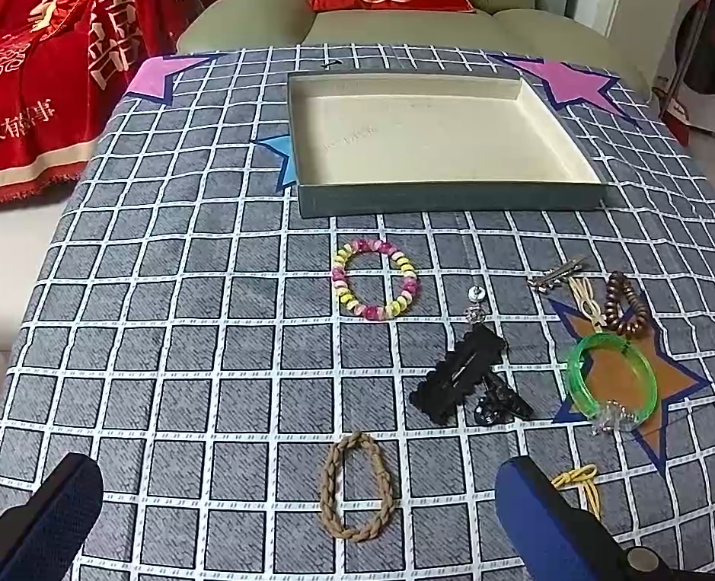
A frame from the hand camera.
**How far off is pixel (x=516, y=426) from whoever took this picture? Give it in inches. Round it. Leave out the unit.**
11

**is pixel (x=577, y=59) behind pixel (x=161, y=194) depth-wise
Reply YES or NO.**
YES

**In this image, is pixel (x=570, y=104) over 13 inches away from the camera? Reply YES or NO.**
YES

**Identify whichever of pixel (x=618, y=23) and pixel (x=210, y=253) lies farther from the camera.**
pixel (x=618, y=23)

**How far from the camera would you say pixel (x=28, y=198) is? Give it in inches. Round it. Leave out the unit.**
48

